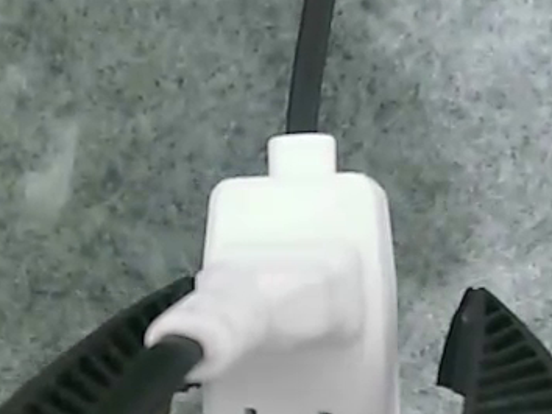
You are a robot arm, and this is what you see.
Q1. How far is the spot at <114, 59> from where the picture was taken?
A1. 13cm

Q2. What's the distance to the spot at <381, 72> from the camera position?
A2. 14cm

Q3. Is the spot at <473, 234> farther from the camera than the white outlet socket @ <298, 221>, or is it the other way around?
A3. The spot at <473, 234>

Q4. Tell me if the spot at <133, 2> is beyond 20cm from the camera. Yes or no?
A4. No

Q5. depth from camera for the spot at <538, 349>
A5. 11cm

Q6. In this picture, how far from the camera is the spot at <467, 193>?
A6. 14cm

